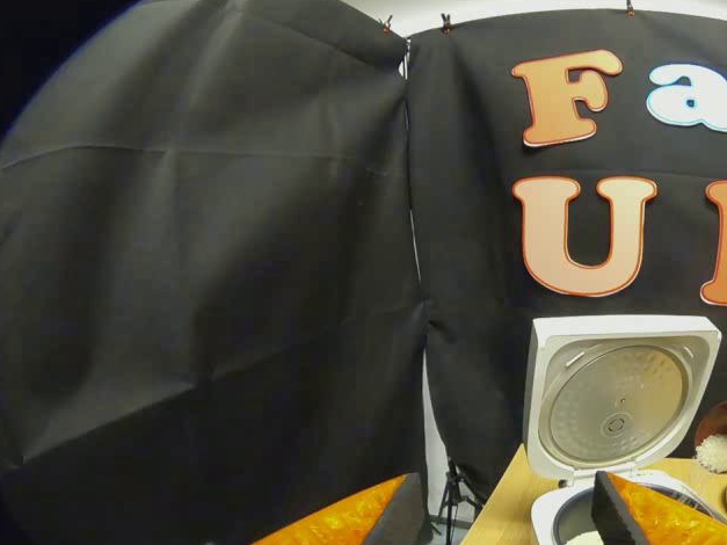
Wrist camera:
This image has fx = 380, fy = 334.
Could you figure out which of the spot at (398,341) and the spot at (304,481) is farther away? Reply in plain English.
Of the spot at (398,341) and the spot at (304,481), the more distant from the viewpoint is the spot at (398,341).
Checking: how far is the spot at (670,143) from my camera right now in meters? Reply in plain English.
From the lens, the spot at (670,143) is about 0.562 metres away.
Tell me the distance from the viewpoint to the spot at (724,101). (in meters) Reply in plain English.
The depth of the spot at (724,101) is 0.457 metres.
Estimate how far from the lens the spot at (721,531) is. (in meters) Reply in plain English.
By my estimate, the spot at (721,531) is 0.040 metres from the camera.
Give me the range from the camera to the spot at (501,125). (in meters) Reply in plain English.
The scene depth at the spot at (501,125) is 0.844 metres.
